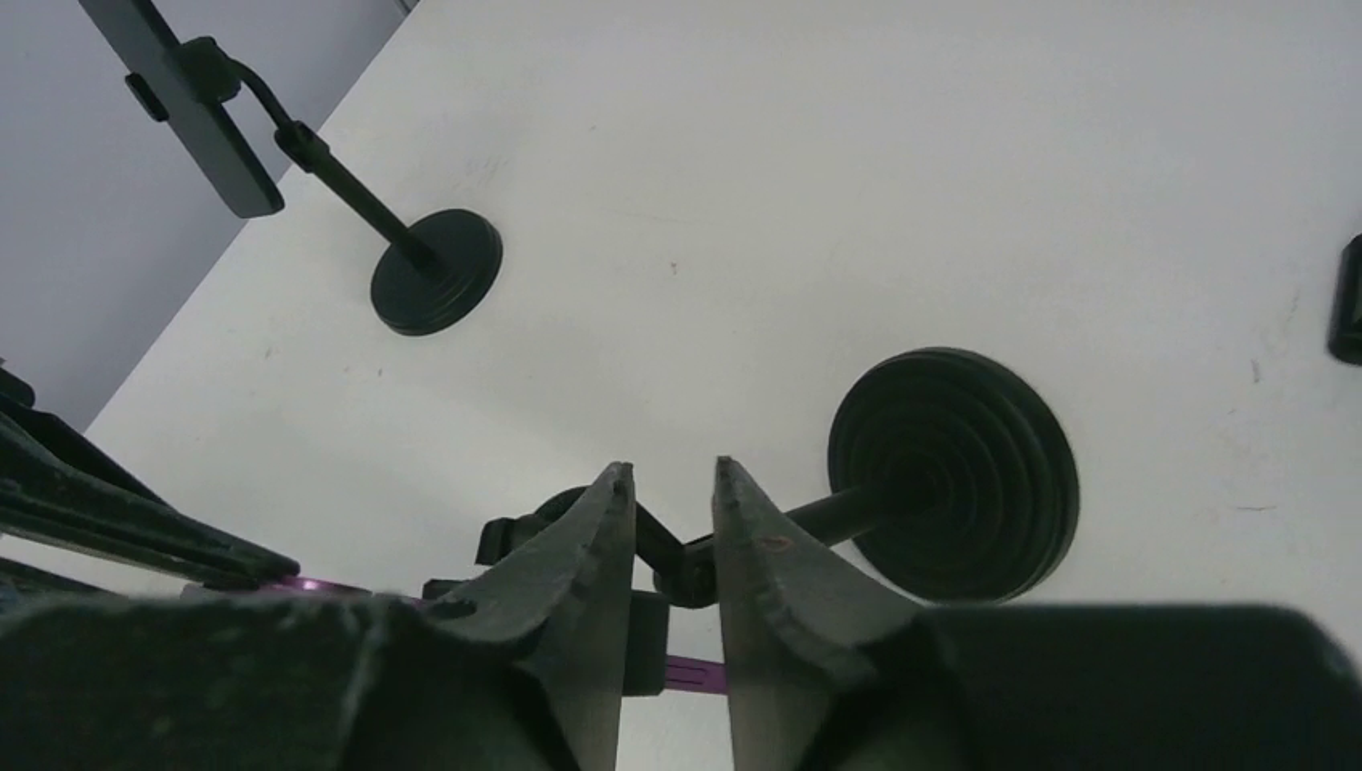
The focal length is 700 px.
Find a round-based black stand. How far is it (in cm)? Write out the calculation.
Pixel: (428, 296)
Endpoints: (384, 321), (489, 223)
Apparent size = √((489 − 384)² + (321 − 223)²) = 144 px
True size ≈ 11.1 cm
Depth = focal length × true size / apparent size = 700 × 11.1 / 144 = 54.0 cm
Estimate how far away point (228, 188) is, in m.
0.387
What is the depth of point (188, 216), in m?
0.667
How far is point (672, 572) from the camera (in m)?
0.220
